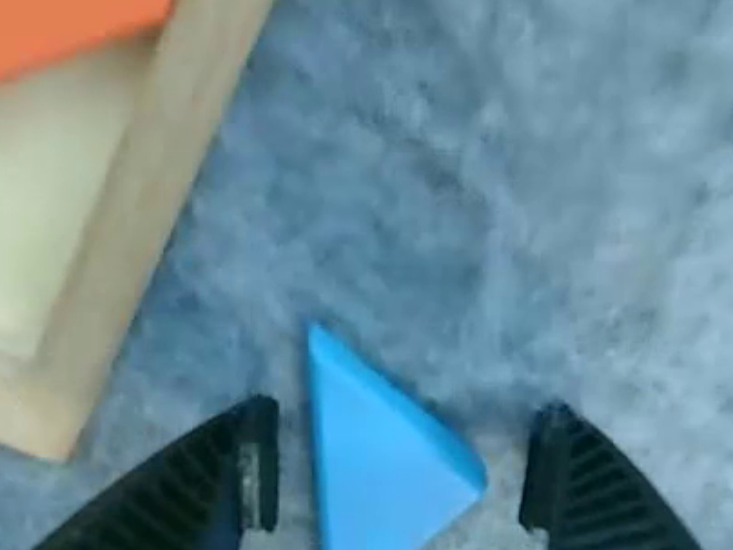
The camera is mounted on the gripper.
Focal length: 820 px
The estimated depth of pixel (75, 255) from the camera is 3.9 in.
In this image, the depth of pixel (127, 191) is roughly 3.8 in.
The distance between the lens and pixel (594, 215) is 4.2 in.
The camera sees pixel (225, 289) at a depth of 4.3 in.
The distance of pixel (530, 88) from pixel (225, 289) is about 1.9 in.
